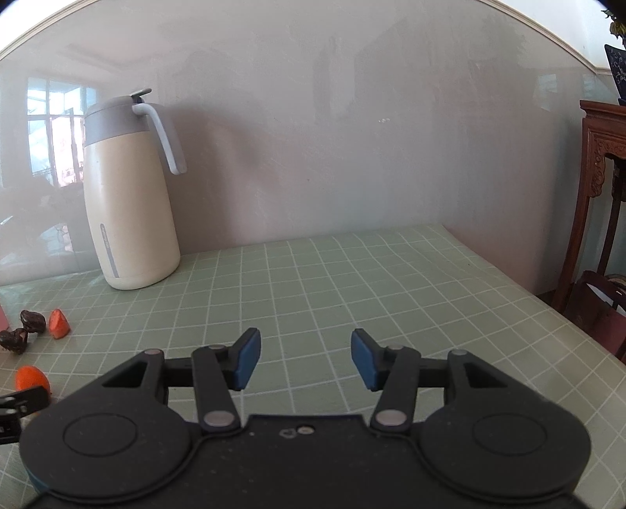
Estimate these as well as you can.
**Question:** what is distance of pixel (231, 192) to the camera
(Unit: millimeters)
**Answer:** Depth: 450 mm.

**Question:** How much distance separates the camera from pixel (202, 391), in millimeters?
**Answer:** 66 mm from the camera.

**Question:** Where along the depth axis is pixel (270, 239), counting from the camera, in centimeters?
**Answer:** 49.3 cm, roughly.

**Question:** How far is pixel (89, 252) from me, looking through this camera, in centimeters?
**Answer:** The depth is 44.1 cm.

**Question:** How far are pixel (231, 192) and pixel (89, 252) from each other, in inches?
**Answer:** I get 12.0 in.

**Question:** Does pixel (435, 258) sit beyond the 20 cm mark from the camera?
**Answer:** Yes

